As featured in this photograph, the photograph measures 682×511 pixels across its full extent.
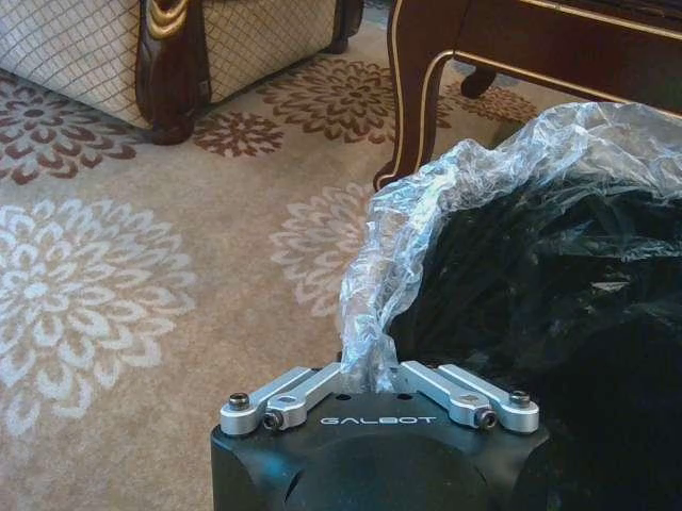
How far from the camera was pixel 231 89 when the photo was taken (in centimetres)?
104.8

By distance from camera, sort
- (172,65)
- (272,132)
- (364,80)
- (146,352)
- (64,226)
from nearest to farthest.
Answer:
(146,352) < (64,226) < (172,65) < (272,132) < (364,80)

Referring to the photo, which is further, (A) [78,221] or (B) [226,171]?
(B) [226,171]

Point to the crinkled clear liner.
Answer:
(426, 212)

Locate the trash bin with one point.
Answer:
(553, 352)

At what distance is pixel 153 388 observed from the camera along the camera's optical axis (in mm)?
542

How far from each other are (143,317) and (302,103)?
790 millimetres

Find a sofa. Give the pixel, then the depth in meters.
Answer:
(172, 63), 0.820 meters

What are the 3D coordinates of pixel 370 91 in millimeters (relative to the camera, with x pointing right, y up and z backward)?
(78, 533, -1297)

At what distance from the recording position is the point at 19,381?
52.3 centimetres

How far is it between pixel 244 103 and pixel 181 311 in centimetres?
70.8

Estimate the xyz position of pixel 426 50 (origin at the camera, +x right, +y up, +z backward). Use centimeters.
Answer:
(13.5, 35.1, -68.9)

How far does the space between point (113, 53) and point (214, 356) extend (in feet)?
1.995

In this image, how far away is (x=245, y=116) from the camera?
108.3cm

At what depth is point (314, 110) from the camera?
1159 mm

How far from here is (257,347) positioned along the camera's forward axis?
605 mm

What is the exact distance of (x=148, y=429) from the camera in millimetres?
504

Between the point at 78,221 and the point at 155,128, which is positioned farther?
the point at 155,128

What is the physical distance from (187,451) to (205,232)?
390 mm

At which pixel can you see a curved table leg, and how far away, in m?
(410,106), 0.763 m

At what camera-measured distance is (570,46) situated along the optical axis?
1.932 feet
